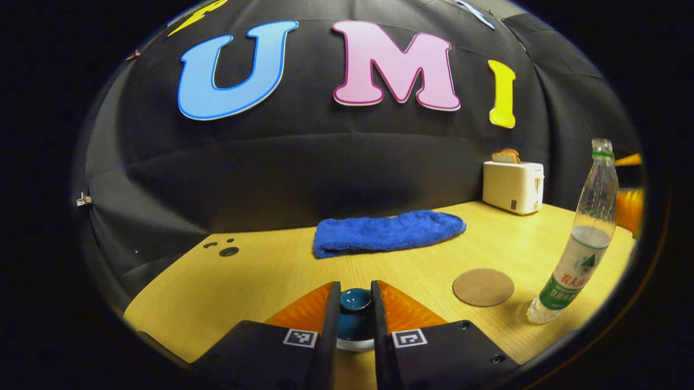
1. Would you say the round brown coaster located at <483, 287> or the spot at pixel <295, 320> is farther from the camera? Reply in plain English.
Of the round brown coaster located at <483, 287> and the spot at pixel <295, 320>, the camera is farther from the round brown coaster located at <483, 287>.
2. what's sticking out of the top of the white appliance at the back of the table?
a slice of bread
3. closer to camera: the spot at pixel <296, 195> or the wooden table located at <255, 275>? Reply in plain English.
Between the wooden table located at <255, 275> and the spot at pixel <296, 195>, the nearer to the camera turns out to be the wooden table located at <255, 275>.
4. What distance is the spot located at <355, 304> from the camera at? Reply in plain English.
The distance between the lens and the spot located at <355, 304> is 11.2 centimetres.
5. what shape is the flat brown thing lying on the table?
round, a flat disc
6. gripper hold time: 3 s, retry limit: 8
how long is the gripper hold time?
The gripper hold time is 3 s.
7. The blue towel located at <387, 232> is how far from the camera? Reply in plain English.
Looking through the camera, the blue towel located at <387, 232> is about 40.3 centimetres away.
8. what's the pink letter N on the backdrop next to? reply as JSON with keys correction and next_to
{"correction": "the pink letter is an M, not an N", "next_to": ["blue U", "yellow I"]}
